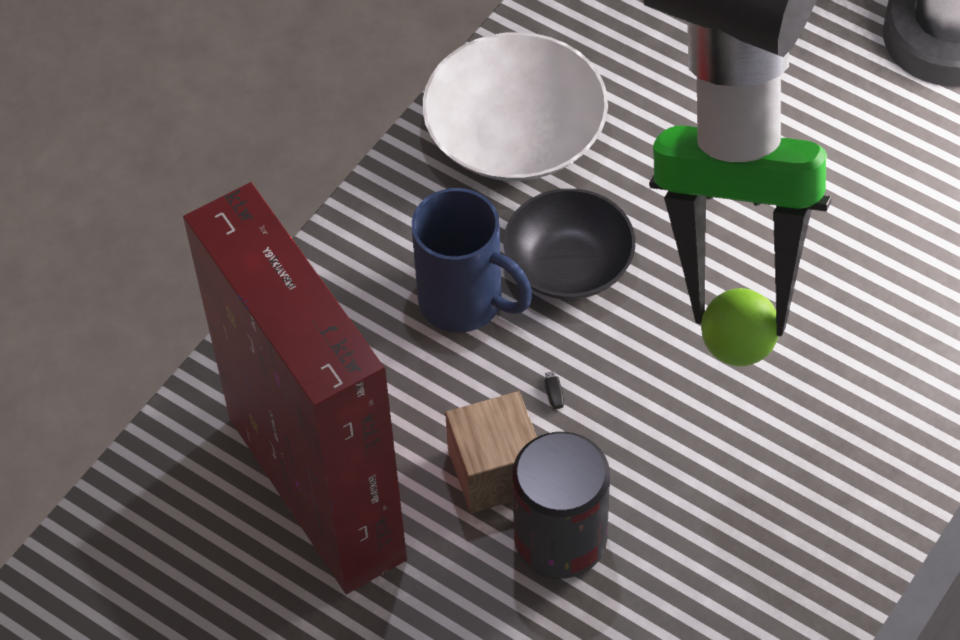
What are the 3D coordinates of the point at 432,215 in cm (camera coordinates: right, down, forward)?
(-3.9, -8.6, 187.8)

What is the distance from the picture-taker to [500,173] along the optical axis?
1991 millimetres

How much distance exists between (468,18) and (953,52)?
1.19m

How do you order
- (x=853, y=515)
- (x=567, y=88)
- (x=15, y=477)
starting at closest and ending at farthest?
(x=853, y=515)
(x=567, y=88)
(x=15, y=477)

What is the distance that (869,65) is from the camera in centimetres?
206.1

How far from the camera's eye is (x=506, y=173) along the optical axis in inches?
78.46

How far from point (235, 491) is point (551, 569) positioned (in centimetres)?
26.8

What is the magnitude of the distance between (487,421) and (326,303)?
0.830ft

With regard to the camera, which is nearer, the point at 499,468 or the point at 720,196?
the point at 720,196

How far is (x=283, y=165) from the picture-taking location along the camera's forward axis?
297.9 centimetres

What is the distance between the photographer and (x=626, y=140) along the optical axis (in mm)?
2022

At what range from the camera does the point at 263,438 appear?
1.77 m

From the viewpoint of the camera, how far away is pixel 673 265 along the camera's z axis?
194.6 centimetres

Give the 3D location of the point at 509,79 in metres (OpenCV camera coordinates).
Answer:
(0.027, -0.217, 2.047)

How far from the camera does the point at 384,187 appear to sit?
2.00 meters

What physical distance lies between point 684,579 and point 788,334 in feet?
0.81

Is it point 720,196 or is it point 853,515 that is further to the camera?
point 853,515
